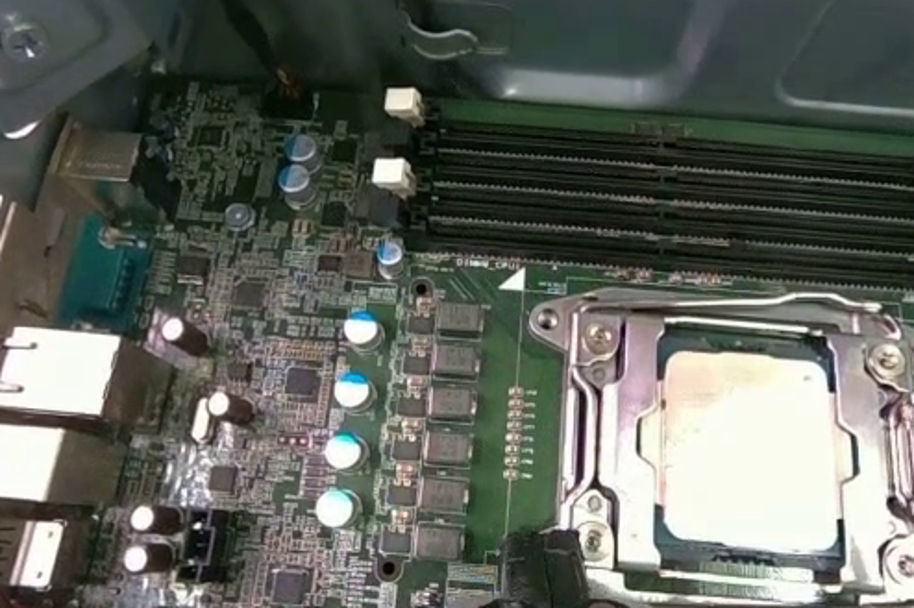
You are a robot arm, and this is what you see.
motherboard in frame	Yes.
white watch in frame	No.
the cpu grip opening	46mm.
